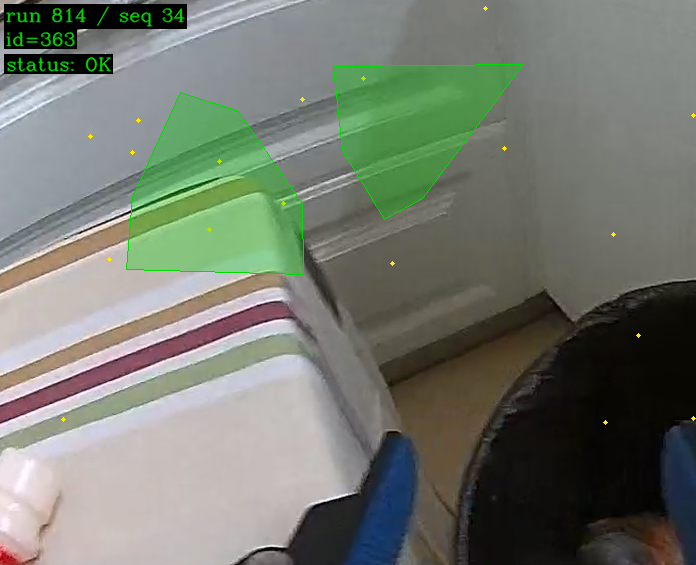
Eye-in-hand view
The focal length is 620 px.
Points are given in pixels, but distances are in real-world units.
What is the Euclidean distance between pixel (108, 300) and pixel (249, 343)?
About 3.8 inches, straight-line.
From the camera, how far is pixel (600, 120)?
Looks like 22.6 inches.
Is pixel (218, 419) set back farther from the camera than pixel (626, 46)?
No
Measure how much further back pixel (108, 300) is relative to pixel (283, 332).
About 2.1 inches.
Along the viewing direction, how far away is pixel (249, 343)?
Close to 9.0 inches.
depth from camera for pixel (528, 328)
Around 38.3 inches.
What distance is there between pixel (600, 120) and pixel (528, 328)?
18.5 inches
